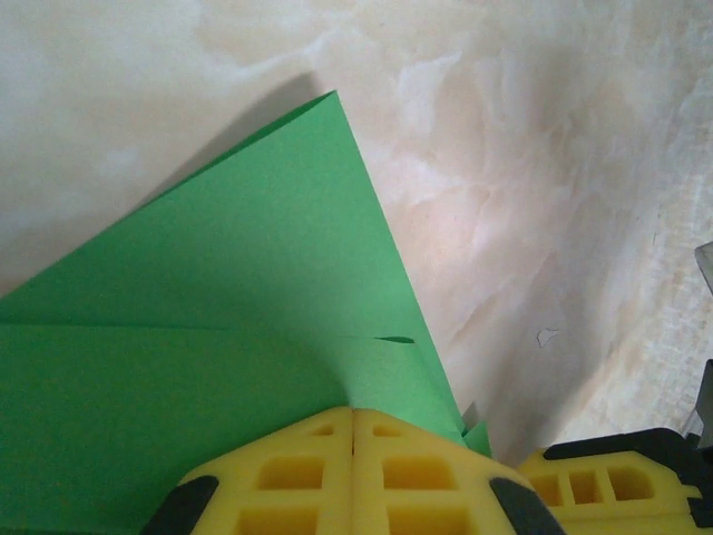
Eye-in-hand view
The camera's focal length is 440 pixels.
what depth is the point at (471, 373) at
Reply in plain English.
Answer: The camera is 12.6 centimetres from the point at (471, 373).
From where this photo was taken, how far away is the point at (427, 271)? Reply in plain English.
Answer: 10.4 centimetres.
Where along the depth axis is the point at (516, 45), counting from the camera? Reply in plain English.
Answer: Roughly 11.0 centimetres.
